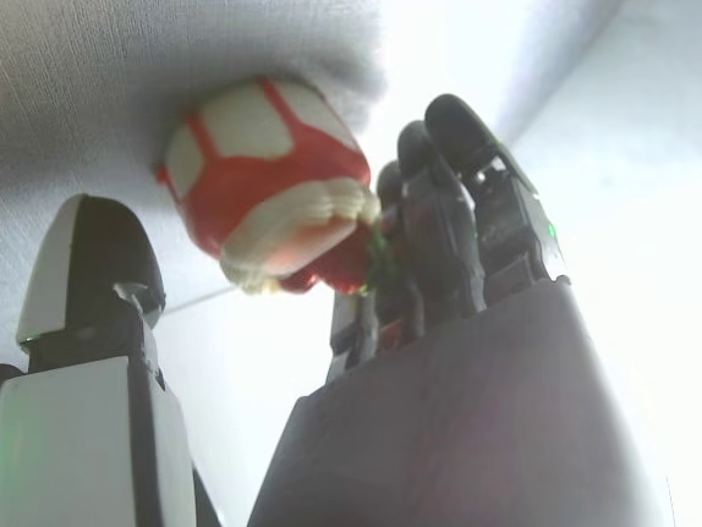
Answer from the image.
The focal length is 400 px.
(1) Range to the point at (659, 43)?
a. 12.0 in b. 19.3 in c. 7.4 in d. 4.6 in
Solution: c
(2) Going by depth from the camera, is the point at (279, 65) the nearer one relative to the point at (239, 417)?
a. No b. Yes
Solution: b
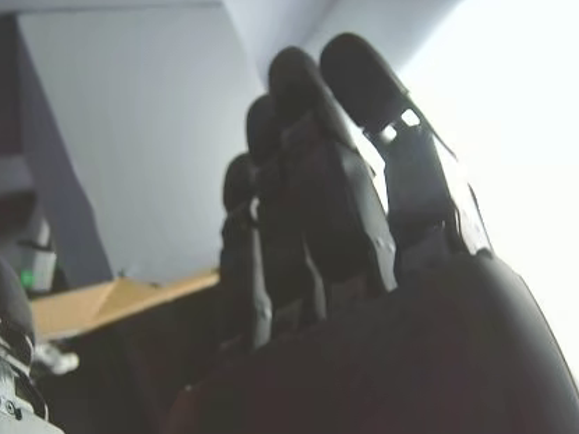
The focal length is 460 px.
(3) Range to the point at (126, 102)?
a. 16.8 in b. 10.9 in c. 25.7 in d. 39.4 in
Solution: b
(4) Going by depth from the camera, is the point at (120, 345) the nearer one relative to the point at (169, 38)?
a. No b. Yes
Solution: a
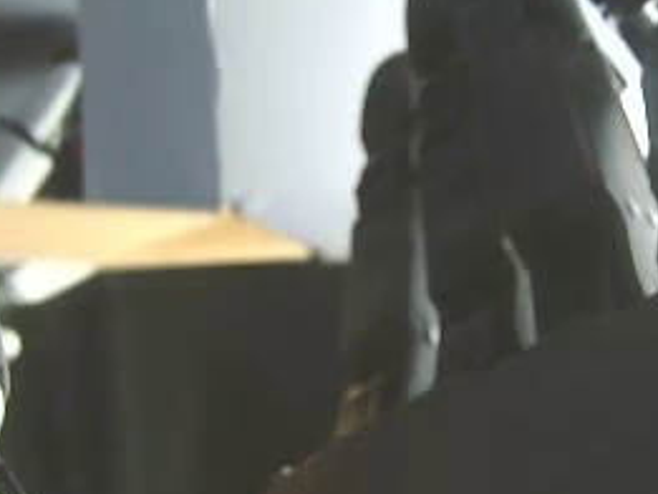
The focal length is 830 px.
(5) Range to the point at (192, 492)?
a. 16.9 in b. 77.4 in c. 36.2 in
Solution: c
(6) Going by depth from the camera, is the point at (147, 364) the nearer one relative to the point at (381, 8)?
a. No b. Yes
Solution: a
